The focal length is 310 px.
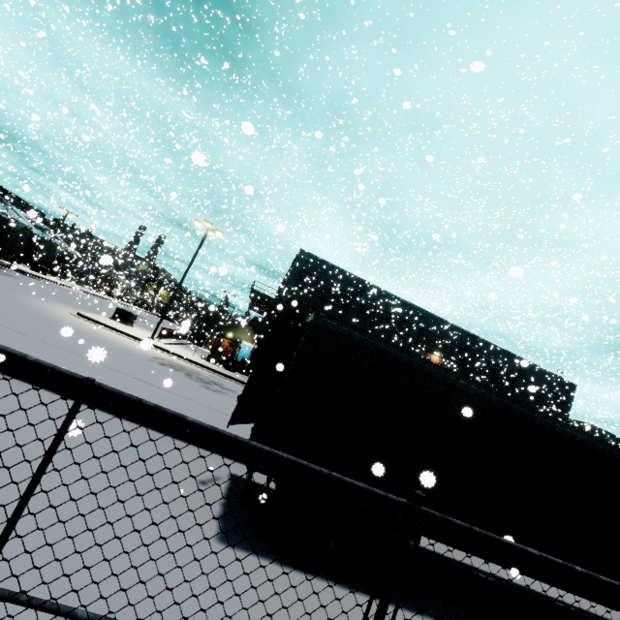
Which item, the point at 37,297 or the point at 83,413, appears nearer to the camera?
the point at 83,413

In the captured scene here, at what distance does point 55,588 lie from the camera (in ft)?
10.1

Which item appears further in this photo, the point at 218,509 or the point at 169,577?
the point at 218,509

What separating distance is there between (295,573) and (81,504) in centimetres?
333

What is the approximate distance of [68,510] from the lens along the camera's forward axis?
4.15 m

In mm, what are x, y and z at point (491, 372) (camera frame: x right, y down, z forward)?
(23126, 7955, 39469)

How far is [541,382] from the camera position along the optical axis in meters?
40.7

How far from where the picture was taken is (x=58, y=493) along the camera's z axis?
14.3 ft

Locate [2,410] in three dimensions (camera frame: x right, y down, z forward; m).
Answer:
(-5.83, 1.90, 5.87)

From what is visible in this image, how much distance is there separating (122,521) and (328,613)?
316 cm

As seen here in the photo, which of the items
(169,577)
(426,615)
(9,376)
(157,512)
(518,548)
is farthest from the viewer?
(9,376)

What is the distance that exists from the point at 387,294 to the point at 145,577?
36.1m

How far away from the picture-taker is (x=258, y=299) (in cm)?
3416

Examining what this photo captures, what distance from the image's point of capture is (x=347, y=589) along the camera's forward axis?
5012 mm

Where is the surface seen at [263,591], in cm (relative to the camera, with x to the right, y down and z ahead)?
(-63, 383, 422)

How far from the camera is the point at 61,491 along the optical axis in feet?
14.5

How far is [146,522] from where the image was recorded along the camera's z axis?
4.56 metres

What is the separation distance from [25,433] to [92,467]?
1.39 metres

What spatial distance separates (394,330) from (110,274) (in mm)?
70731

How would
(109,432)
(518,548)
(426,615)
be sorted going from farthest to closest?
(109,432), (426,615), (518,548)

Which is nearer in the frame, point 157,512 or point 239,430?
point 157,512

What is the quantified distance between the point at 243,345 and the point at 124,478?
3435 centimetres

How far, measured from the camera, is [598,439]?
20.5 feet
